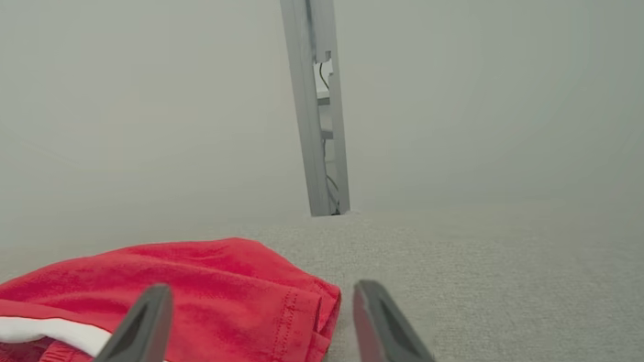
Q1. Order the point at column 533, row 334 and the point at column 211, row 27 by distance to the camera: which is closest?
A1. point at column 533, row 334

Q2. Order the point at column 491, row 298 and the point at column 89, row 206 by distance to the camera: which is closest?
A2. point at column 491, row 298

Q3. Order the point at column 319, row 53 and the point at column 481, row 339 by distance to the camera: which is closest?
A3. point at column 481, row 339

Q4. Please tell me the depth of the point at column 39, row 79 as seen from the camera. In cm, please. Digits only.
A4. 74.0

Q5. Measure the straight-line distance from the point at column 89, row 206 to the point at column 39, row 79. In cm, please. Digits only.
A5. 23.4

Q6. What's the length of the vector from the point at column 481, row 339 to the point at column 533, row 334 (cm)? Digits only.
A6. 3.0

